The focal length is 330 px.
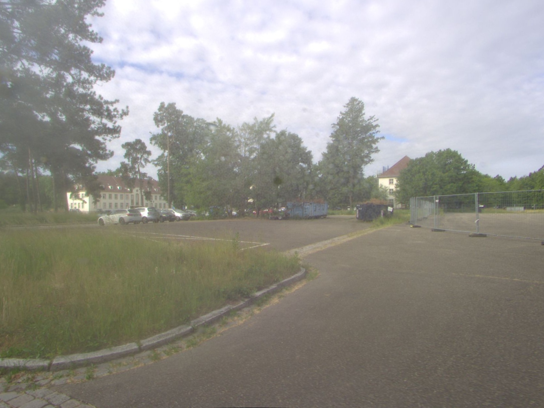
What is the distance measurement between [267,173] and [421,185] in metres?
49.9

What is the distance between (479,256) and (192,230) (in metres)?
13.3

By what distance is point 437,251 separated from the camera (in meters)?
11.5

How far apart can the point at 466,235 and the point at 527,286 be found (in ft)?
38.6

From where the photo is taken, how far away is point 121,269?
6.45m

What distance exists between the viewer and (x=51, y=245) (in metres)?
7.01

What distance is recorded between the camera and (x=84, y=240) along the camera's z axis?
7060mm

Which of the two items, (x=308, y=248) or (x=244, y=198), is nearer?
(x=308, y=248)

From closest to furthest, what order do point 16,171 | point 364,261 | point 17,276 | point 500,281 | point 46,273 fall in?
point 17,276 → point 46,273 → point 500,281 → point 364,261 → point 16,171

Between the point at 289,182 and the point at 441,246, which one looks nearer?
the point at 441,246

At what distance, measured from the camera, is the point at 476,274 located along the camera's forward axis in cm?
768

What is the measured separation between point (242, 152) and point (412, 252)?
24.6 metres

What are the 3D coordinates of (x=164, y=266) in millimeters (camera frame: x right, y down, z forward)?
(-2022, 1127, 6131)

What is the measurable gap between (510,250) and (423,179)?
6597cm

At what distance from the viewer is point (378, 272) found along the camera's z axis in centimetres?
785

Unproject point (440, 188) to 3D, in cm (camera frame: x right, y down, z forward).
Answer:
(3952, -352, 8163)

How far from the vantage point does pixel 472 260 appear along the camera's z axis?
9573 millimetres

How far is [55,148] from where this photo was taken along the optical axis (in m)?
20.1

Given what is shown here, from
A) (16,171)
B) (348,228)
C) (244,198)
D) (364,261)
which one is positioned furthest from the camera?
(16,171)

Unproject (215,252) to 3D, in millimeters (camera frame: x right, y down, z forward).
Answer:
(-1291, 1063, 7470)

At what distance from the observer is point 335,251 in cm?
1163

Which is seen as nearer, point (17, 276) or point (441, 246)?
point (17, 276)

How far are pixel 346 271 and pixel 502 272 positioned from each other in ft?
11.3
